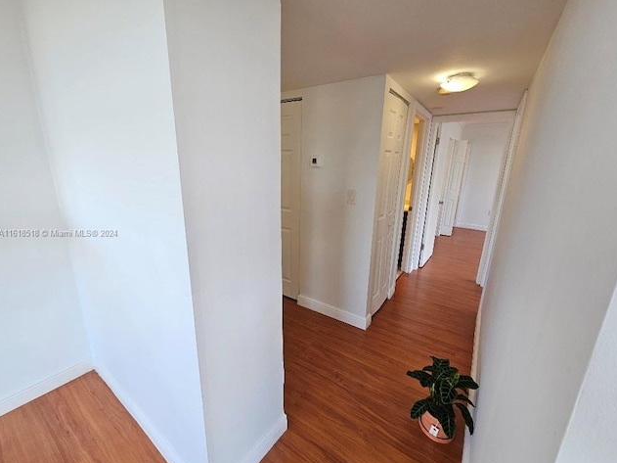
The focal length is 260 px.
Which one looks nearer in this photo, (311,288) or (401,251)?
(311,288)

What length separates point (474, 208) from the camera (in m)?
6.36

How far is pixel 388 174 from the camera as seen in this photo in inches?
93.1

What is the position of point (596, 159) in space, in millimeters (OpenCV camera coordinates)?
(531, -133, 473)

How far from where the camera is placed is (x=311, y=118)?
2331 millimetres

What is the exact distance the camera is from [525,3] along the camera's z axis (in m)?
1.04

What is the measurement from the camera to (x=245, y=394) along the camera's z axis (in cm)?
121

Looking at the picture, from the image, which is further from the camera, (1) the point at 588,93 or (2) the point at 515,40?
(2) the point at 515,40

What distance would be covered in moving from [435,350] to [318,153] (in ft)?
6.52

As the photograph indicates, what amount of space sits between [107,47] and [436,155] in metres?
3.75

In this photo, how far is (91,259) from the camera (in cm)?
146

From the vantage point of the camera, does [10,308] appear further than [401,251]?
No

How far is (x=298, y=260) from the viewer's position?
2.72 metres

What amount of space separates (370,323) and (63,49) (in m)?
2.72

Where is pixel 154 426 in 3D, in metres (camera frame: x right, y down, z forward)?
(-0.82, 1.04, 1.37)

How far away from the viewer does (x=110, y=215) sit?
3.86 ft

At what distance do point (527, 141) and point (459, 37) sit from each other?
77cm

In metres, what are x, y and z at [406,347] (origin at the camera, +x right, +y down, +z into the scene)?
(0.83, 0.99, 2.19)

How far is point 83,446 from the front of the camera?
1374 mm

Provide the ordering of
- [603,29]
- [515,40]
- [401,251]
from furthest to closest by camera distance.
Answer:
[401,251] > [515,40] > [603,29]

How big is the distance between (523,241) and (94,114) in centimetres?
184

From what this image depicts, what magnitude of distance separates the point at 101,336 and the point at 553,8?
2.91m

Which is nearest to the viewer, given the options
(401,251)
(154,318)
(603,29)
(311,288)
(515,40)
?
(603,29)
